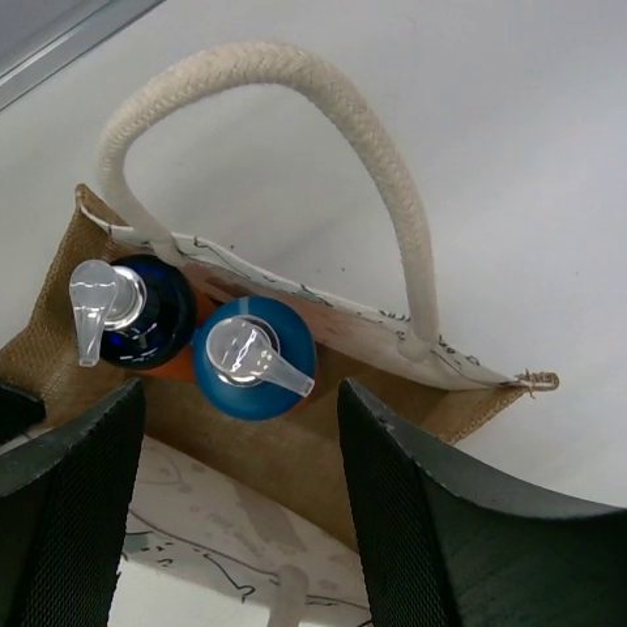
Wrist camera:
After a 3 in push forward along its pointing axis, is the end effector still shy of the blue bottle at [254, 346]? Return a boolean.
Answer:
false
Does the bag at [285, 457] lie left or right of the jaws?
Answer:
right
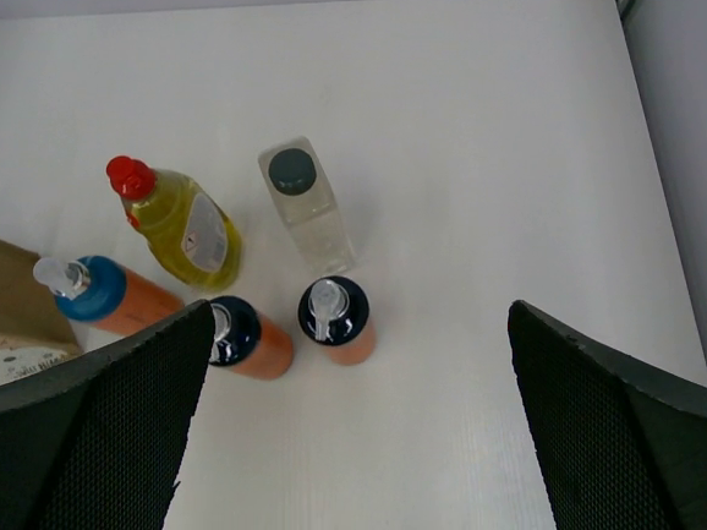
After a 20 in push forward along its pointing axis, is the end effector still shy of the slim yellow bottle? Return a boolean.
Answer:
false
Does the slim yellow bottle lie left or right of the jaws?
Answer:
left
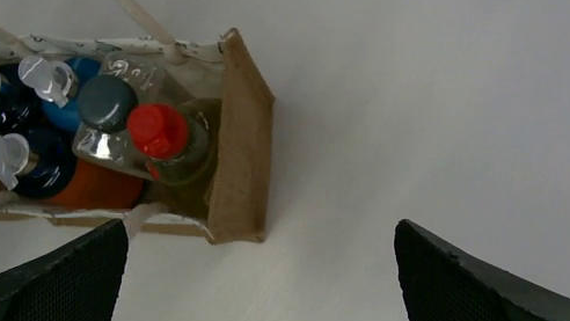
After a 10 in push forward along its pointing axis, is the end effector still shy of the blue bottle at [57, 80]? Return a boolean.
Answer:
false
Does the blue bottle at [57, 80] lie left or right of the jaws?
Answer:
left
